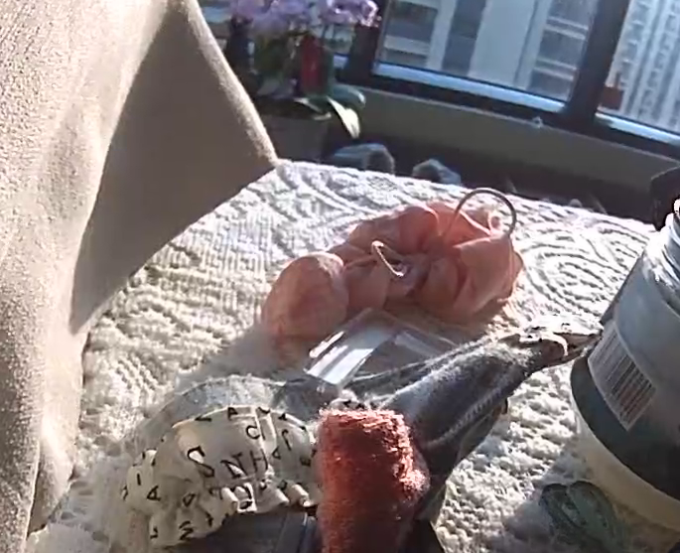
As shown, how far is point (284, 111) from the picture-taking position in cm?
168.7

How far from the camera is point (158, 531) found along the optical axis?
0.150m

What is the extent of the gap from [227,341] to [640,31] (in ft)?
7.166

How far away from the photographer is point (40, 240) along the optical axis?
14.1cm

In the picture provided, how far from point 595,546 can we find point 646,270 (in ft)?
0.244

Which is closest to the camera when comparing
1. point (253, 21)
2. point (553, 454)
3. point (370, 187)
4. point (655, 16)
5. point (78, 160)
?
point (78, 160)

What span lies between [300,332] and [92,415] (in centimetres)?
7.1

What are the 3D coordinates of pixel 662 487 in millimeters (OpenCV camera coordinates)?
(83, 53, 173)

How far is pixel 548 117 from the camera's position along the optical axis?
2.089 metres

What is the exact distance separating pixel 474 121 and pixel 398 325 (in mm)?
1846

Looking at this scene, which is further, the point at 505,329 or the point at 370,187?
the point at 370,187

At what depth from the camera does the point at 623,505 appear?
18.5 centimetres

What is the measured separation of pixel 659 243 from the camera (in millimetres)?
189

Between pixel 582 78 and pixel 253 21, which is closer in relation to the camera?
pixel 253 21

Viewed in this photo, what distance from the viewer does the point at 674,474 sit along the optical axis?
0.559ft

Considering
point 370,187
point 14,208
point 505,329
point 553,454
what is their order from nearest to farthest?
point 14,208 → point 553,454 → point 505,329 → point 370,187

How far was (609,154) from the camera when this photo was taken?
2068mm

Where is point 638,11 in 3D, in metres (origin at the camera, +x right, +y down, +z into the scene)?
(0.882, -0.814, 2.006)

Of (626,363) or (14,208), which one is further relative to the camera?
(626,363)

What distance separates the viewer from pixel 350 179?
36.2 centimetres

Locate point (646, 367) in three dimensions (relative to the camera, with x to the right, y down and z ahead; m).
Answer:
(0.078, 0.022, 0.176)

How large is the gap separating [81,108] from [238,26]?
5.379 ft

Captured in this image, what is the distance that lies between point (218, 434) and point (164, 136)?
0.121 m
